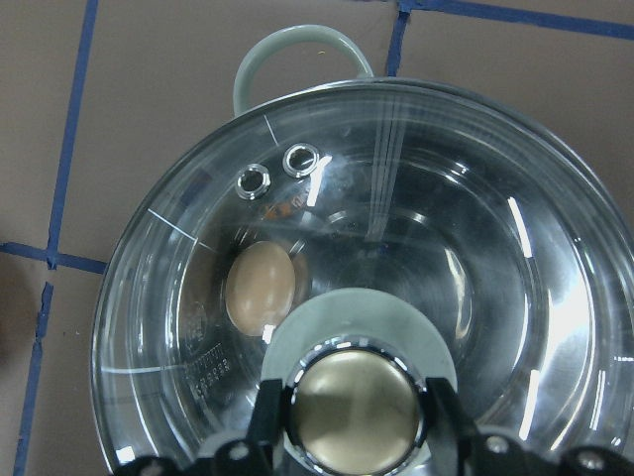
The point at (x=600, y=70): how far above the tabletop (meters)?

0.000 meters.

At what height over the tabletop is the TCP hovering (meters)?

0.183 meters.

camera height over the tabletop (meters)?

0.341 meters.

